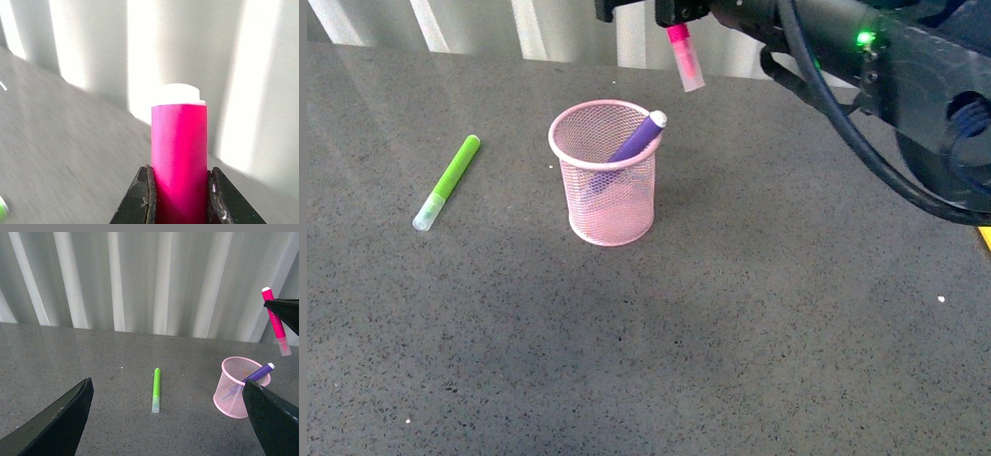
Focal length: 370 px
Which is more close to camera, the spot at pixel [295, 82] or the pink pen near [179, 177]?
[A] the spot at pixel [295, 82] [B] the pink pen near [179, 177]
B
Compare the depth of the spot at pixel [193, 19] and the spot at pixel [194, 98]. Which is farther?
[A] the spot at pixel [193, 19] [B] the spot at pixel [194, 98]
A
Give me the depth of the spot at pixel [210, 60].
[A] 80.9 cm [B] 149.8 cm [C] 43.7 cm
C
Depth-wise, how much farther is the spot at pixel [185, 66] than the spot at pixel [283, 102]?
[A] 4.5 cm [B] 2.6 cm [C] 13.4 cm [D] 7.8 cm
D
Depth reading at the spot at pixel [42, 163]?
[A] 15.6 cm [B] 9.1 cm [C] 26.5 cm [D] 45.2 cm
D
